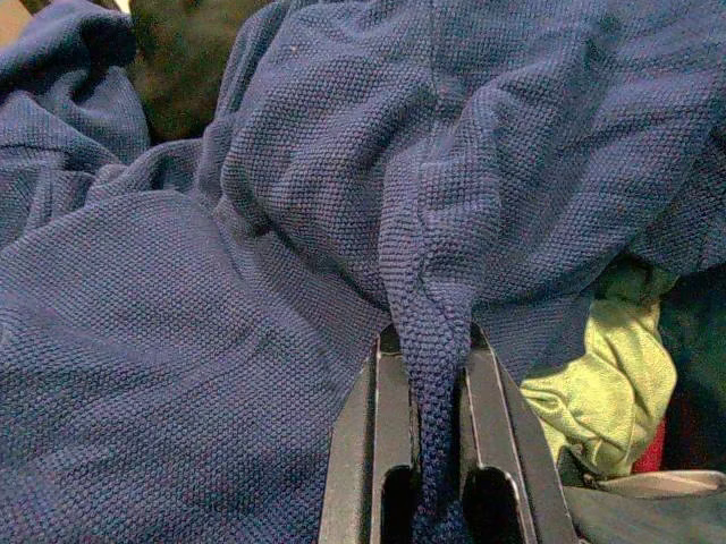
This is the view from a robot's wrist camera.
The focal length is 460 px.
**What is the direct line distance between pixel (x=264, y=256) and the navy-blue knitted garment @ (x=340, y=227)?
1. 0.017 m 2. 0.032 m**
2. 0.032 m

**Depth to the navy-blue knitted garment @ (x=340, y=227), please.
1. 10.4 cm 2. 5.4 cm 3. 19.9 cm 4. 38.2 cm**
1. 10.4 cm

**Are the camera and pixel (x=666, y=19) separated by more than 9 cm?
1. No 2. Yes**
2. Yes

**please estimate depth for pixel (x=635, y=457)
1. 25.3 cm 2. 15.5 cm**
2. 15.5 cm

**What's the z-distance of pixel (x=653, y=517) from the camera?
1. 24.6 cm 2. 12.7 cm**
2. 12.7 cm

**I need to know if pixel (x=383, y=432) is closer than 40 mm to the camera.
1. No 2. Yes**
1. No

